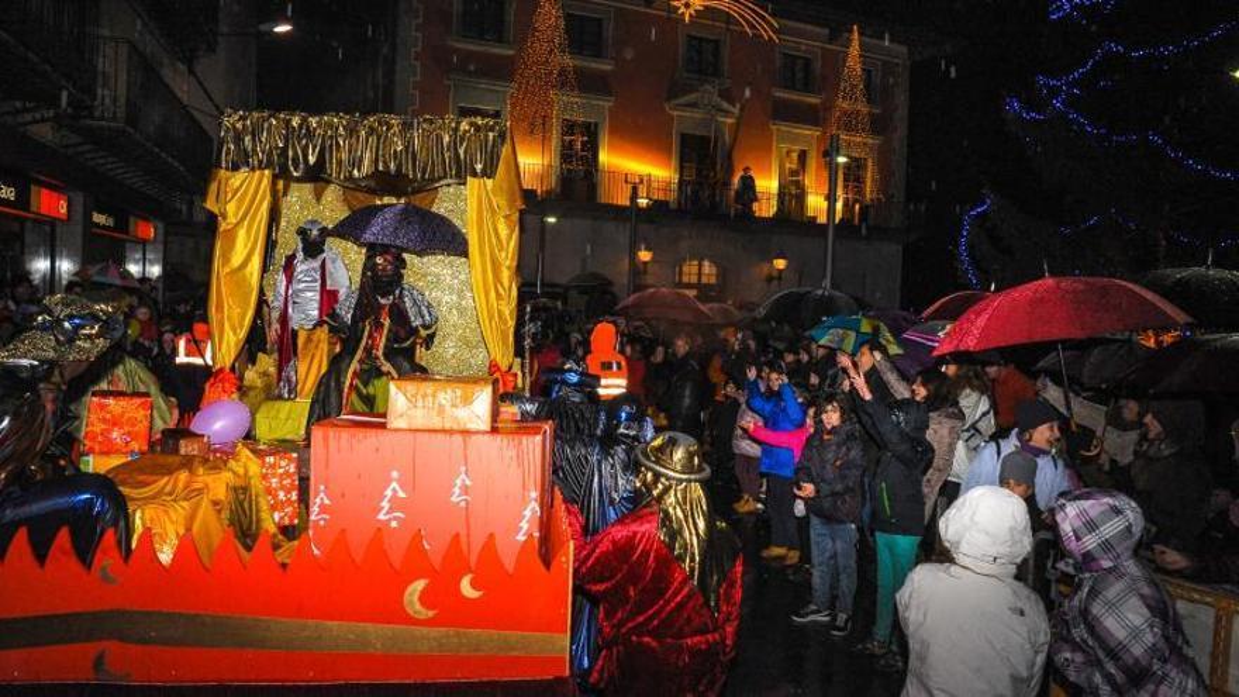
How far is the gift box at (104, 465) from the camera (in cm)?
514.1
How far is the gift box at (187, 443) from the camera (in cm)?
509.6
